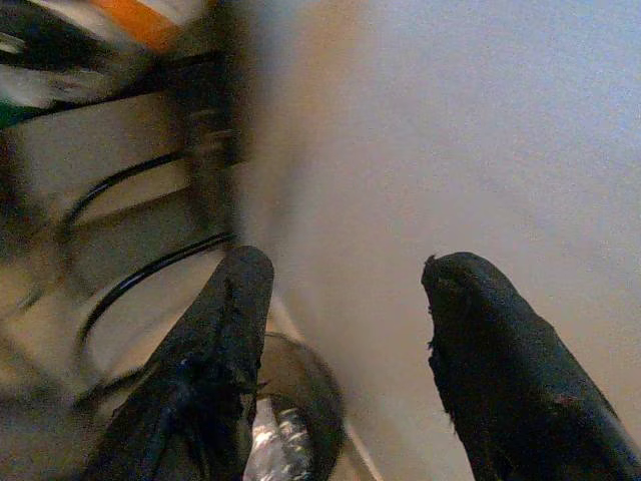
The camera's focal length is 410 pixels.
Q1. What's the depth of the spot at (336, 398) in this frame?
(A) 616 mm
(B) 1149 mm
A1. A

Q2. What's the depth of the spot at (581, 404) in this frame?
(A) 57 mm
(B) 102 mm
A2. A

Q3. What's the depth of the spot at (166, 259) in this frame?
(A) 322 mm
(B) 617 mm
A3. B

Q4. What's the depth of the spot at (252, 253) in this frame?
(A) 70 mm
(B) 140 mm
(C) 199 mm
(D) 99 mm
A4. D

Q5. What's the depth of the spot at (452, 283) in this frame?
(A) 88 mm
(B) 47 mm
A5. A

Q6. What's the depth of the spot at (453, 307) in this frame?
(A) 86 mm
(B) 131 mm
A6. A

